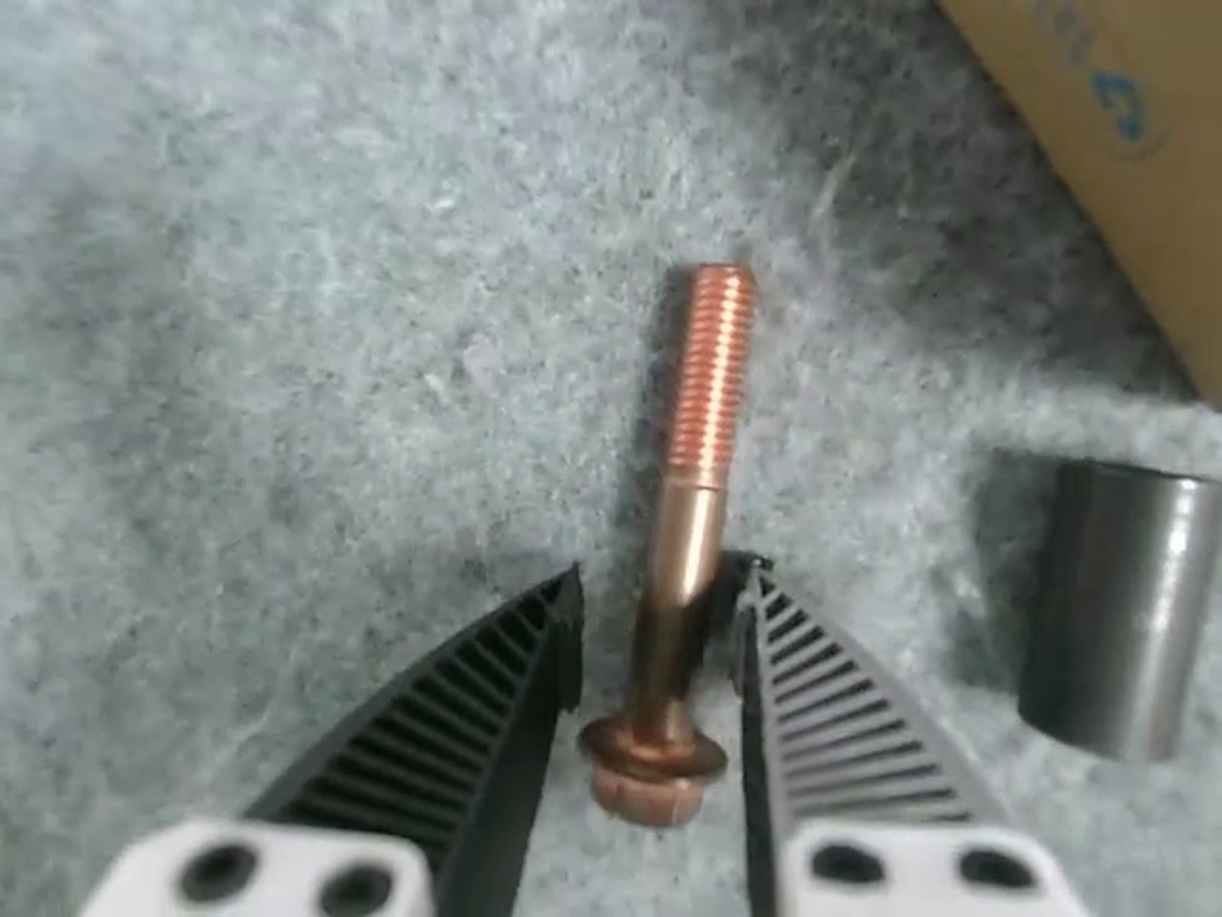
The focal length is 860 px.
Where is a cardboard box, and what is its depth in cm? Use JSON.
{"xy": [1127, 155], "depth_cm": 8.9}
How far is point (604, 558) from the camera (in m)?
0.12
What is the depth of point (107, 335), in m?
0.13
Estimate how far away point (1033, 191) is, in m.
0.11
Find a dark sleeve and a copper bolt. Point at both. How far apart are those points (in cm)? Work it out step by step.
Dark sleeve: at (1119, 614), depth ~ 9.8 cm
Copper bolt: at (694, 440), depth ~ 11.0 cm
Difference across the image ~ 5.1 cm
Depth difference = 11.0 - 9.8 = 1.2 cm
Total distance = sqrt(difference across the image**2 + depth difference**2) = sqrt(5.1**2 + 1.2**2) = 5.2 cm
